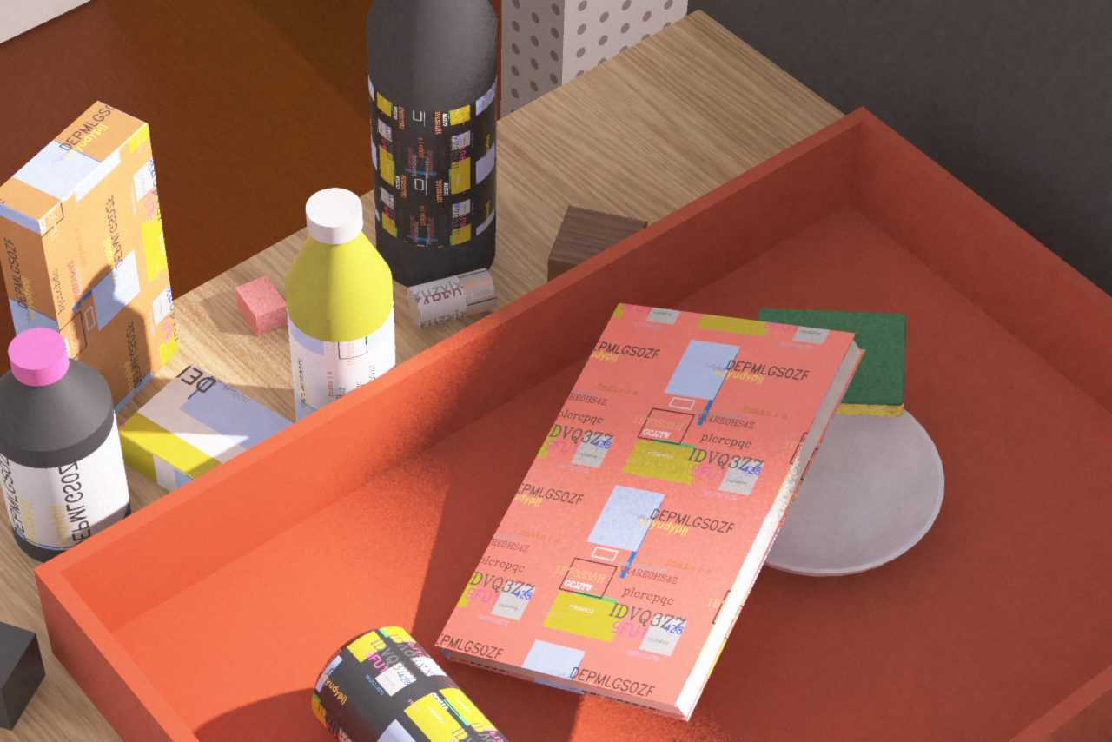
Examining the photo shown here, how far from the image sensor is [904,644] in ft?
4.33

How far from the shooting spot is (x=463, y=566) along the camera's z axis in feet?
4.42

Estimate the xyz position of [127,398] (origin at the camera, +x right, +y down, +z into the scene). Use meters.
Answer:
(-0.256, 0.016, 1.425)

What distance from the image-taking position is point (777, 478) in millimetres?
1255

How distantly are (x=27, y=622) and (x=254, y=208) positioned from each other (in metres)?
1.40

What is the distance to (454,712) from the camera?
120.7 cm

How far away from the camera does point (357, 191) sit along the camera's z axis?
8.870ft

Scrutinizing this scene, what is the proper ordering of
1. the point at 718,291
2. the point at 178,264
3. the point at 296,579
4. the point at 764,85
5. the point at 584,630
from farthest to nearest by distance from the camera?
the point at 178,264, the point at 764,85, the point at 718,291, the point at 296,579, the point at 584,630

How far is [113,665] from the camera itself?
1.21 metres

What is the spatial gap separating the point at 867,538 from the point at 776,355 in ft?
0.43

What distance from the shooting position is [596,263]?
141.1 cm

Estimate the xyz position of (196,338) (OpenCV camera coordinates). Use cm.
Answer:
(-22.0, -2.0, 146.5)

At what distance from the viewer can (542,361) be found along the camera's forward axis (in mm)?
1429

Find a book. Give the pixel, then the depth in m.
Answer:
[652,506], 1.282 m

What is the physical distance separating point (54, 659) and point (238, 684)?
0.10 meters

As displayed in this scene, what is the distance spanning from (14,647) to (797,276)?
21.42 inches

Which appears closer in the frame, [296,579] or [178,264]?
[296,579]
